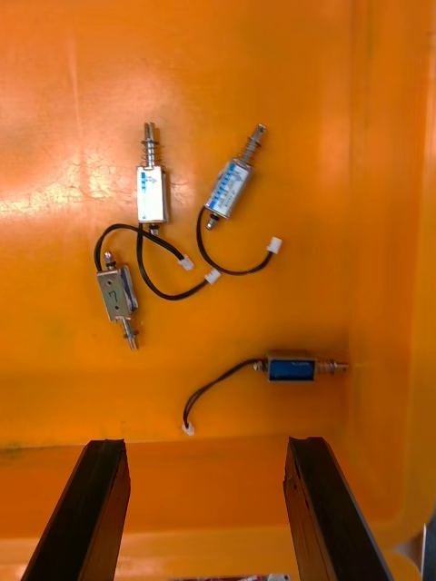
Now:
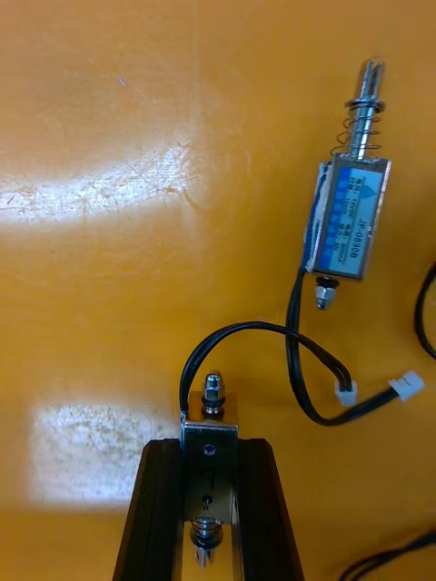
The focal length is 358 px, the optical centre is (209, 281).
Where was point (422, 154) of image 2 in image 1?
[192, 162]
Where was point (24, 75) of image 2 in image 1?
out of view
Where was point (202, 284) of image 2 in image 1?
[93, 234]
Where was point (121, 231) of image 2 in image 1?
[49, 209]
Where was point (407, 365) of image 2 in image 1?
[204, 271]
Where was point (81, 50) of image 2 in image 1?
[22, 120]
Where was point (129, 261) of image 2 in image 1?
[54, 225]
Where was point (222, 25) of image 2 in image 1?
[89, 106]
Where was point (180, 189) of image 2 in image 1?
[77, 186]
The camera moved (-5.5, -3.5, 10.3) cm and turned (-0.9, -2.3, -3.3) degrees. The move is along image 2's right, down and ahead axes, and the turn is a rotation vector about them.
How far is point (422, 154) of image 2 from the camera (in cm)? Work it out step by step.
Same point in image 1: (192, 162)
Lens distortion: small
Corrected for the turn = (192, 162) rotated by (0.9, 2.3, 3.3) degrees = (213, 155)
Disparity in x = 213 - 422 = -209 px
Pixels from centre = 213 - 209 = 4 px
Depth = (focal length * move right - pixels from centre * move ahead) / disparity = (358 * (-5.5) - 4 * 10.3) / (-209) = (-1969 - 41.2) / (-209) = -2010.2 / (-209) = 9.6 cm
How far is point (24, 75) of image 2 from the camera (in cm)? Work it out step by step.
Same point in image 1: out of view, so can't triangulate
Depth by eye ~ 9.8 cm
